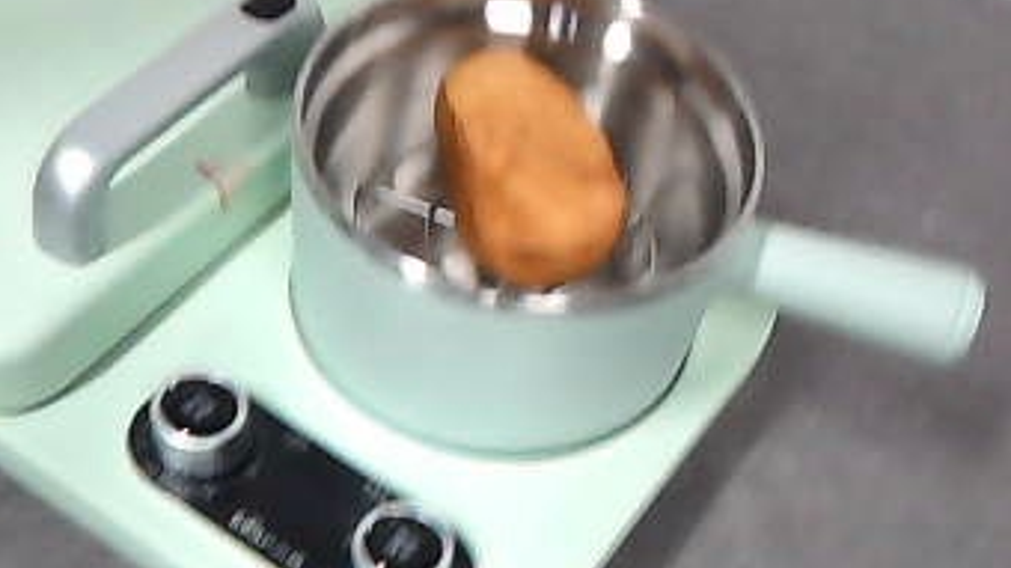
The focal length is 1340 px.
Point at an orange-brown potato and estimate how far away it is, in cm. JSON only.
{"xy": [530, 168], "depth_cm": 43.5}
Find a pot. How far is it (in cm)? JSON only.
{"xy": [518, 313], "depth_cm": 40.4}
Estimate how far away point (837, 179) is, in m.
0.64
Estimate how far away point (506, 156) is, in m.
0.44
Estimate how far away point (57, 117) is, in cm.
49.5
